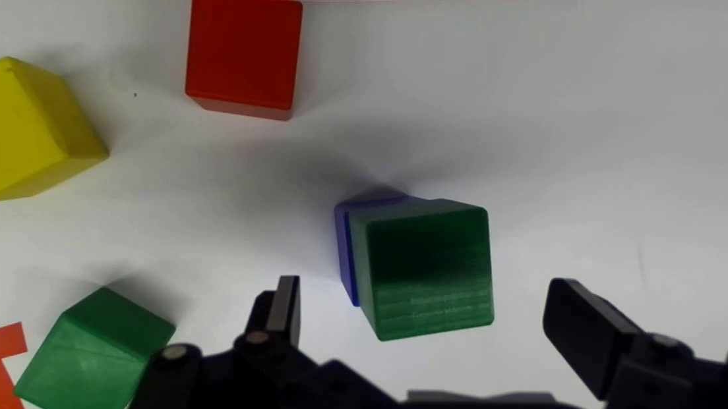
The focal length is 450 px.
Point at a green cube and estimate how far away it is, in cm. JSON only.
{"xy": [431, 276], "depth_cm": 17.9}
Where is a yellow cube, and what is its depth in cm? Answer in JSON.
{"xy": [3, 132], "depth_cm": 20.2}
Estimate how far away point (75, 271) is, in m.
0.262
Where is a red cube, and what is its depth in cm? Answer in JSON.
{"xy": [243, 53], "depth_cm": 20.8}
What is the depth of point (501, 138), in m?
0.278
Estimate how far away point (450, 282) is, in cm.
18.0
